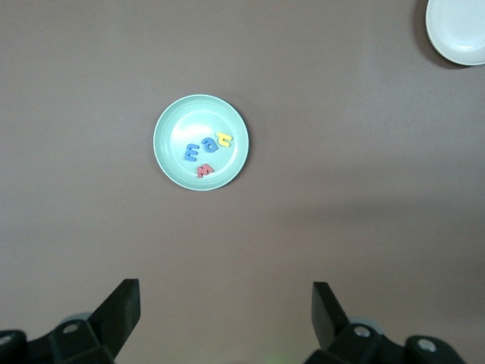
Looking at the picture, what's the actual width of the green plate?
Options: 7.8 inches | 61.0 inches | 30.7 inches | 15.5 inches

7.8 inches

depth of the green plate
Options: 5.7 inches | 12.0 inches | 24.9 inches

24.9 inches

